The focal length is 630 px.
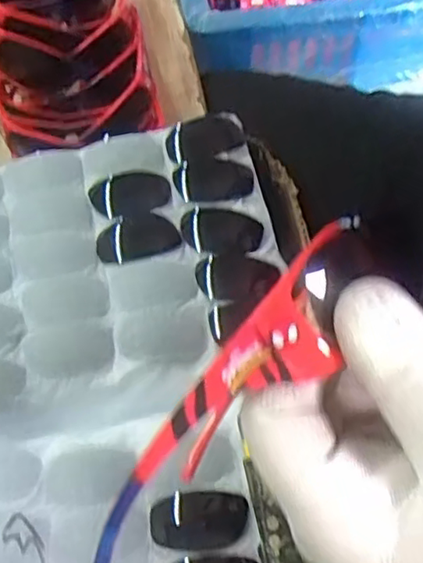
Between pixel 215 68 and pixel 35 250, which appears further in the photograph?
pixel 215 68

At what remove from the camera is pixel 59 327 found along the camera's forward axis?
0.403 m

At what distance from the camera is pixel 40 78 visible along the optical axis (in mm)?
529

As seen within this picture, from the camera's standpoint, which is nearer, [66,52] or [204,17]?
[66,52]

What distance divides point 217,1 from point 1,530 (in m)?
0.855

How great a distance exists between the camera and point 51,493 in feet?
1.177

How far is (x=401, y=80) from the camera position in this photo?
705mm

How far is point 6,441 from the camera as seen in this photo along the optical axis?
0.382 metres

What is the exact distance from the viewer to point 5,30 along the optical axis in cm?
47.0

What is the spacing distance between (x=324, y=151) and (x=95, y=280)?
23.3cm

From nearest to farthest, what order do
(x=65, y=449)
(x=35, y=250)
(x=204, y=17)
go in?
(x=65, y=449), (x=35, y=250), (x=204, y=17)

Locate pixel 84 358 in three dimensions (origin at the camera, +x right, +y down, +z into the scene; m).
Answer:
(-0.081, 0.049, 0.395)

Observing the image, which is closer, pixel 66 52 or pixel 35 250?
pixel 35 250

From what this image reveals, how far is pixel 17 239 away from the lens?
0.430 meters

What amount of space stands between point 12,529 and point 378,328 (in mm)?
272

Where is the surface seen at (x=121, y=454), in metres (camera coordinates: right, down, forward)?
(-0.054, 0.104, 0.370)

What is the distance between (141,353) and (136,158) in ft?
0.478

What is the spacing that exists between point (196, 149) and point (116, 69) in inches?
4.36

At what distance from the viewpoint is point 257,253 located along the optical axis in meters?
0.421

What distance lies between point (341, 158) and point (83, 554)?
364 mm

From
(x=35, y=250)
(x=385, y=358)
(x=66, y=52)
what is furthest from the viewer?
(x=66, y=52)

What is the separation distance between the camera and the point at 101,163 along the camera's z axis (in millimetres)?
456

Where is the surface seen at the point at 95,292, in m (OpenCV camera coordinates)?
(-0.077, 0.008, 0.415)
